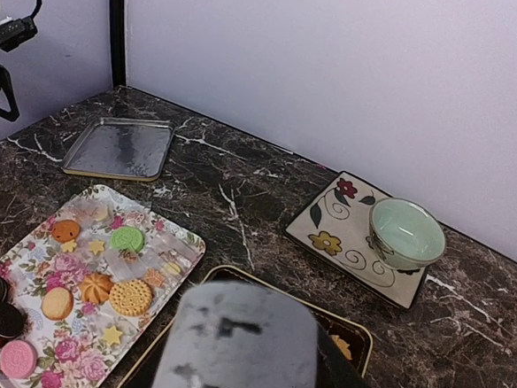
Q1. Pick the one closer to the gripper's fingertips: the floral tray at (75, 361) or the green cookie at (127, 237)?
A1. floral tray

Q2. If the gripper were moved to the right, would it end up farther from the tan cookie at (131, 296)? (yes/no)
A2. yes

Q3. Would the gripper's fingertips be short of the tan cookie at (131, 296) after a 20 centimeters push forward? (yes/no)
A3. no

